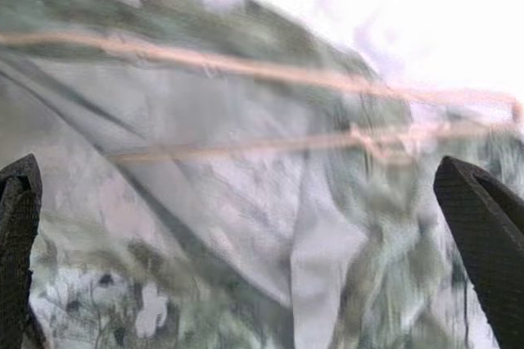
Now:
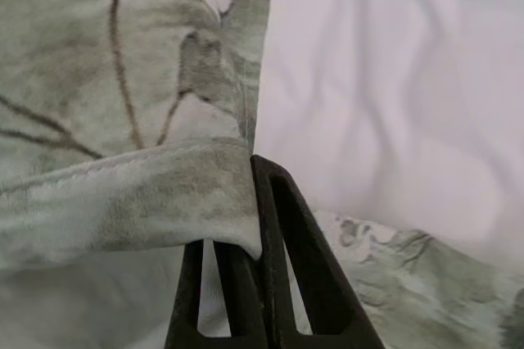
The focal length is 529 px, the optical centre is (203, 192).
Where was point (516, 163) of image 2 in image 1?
out of view
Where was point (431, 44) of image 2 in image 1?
out of view
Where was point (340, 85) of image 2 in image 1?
out of view
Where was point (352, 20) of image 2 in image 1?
out of view
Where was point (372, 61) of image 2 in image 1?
out of view
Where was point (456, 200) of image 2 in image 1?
out of view
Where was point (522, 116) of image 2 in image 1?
out of view
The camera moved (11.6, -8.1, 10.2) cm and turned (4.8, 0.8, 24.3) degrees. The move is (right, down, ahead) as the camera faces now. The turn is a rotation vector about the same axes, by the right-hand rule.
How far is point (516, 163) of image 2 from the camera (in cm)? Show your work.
Match in image 1: out of view, so can't triangulate
Depth by eye ~ 22.0 cm
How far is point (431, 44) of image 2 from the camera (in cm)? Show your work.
Match in image 1: out of view, so can't triangulate
Depth by eye ~ 24.1 cm
